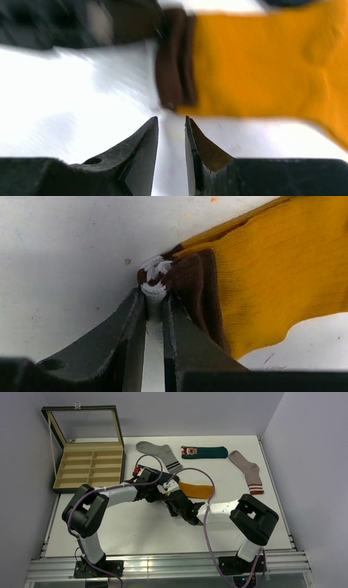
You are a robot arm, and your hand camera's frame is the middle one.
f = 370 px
distance from fingertips to the mustard sock near (322, 260), in cm?
9.5

